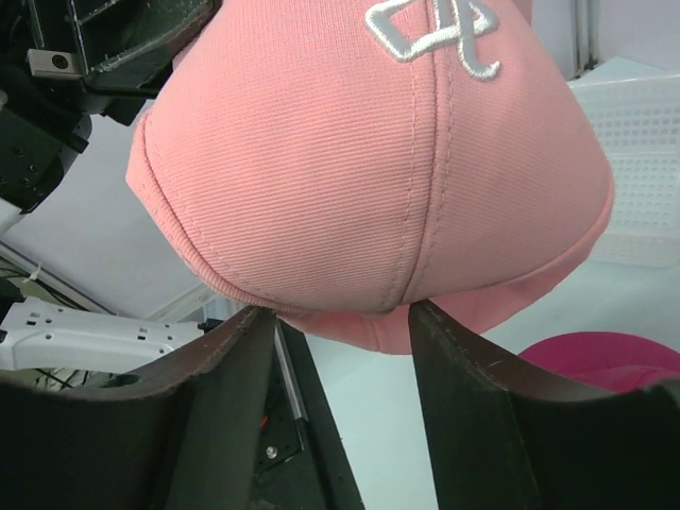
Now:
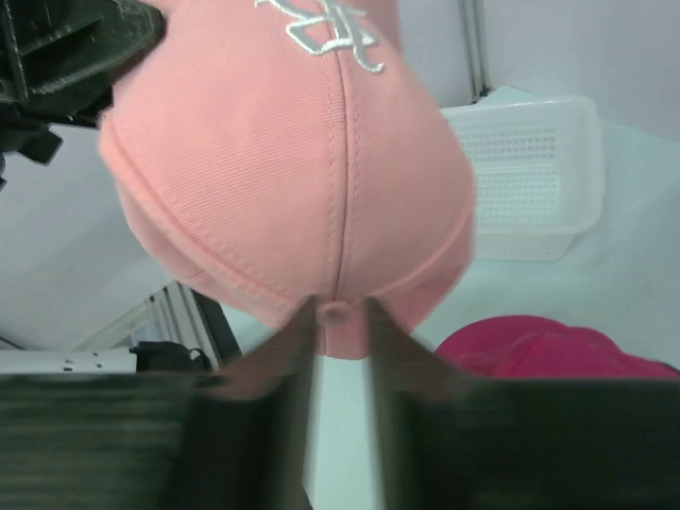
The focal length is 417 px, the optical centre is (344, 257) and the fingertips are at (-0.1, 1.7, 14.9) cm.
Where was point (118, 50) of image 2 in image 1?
[170, 22]
